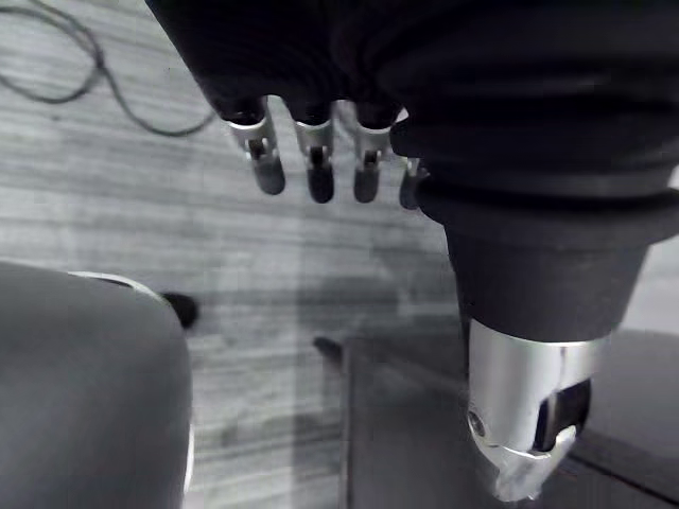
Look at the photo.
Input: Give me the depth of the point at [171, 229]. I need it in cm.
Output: 52.2 centimetres
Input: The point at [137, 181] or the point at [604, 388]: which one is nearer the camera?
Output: The point at [604, 388]
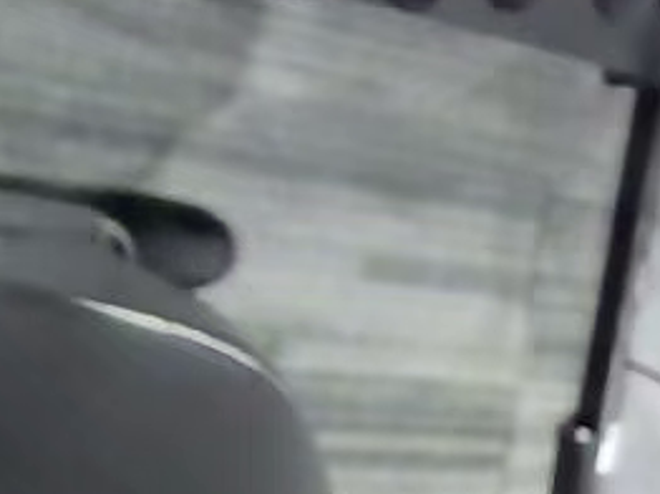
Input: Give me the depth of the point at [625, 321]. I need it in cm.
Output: 66.3 centimetres
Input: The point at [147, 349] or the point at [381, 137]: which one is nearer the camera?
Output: The point at [147, 349]
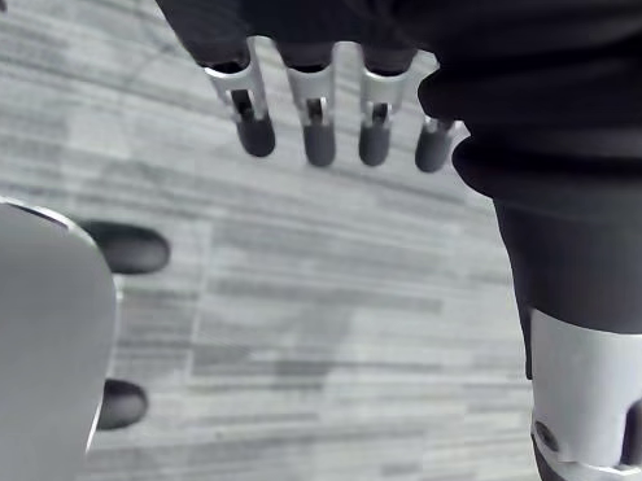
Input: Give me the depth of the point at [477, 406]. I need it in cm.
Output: 80.4 centimetres
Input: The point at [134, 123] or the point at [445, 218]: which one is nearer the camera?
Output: The point at [134, 123]
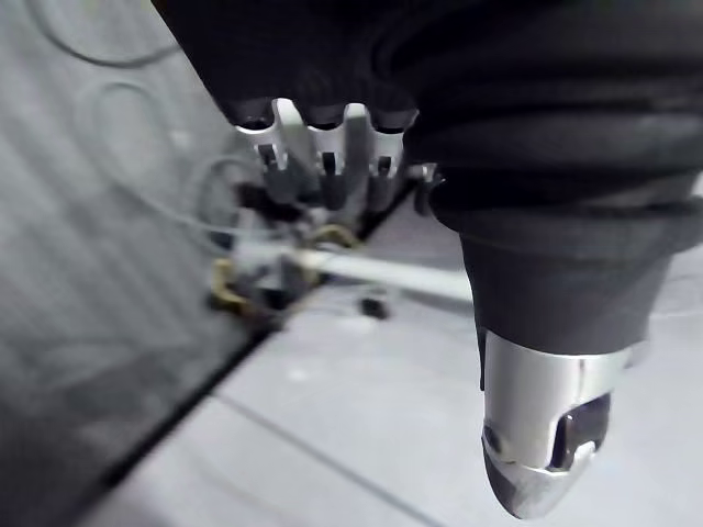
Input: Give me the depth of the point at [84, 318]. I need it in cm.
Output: 54.8 centimetres
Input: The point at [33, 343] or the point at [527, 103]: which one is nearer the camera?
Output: The point at [527, 103]
